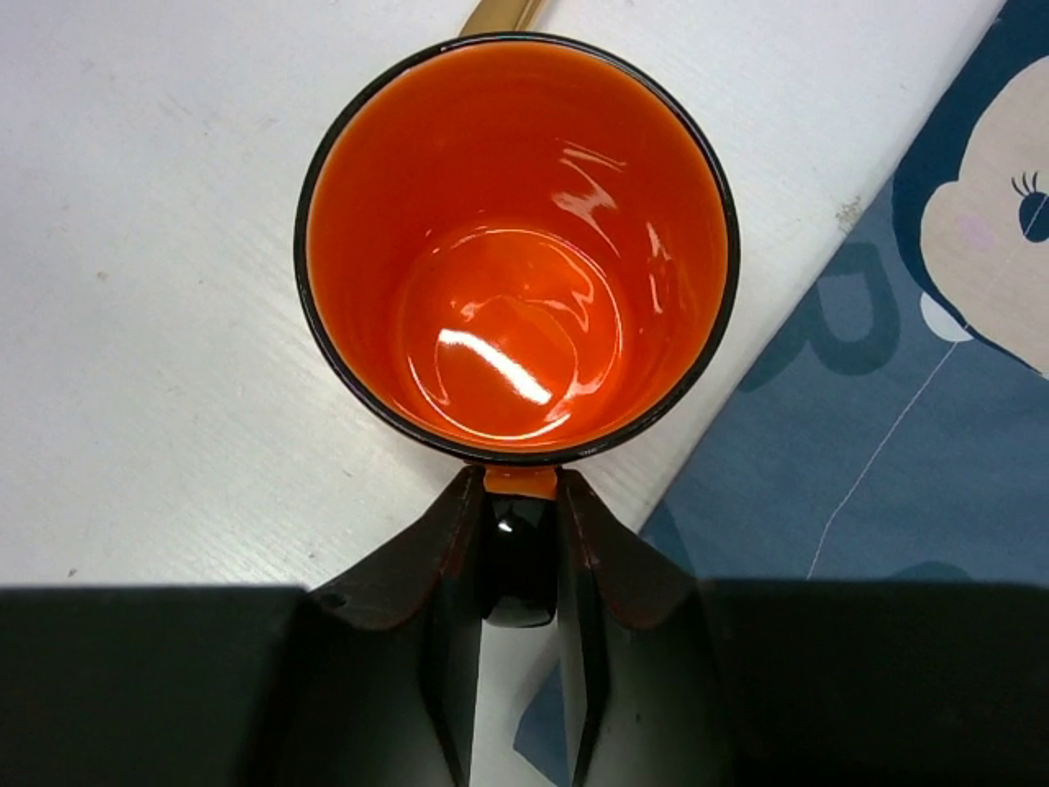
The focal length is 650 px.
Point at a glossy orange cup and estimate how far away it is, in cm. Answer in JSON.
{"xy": [518, 233], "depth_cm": 16.7}
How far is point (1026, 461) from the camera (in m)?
0.205
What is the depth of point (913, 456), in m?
0.204
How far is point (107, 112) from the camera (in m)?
0.215
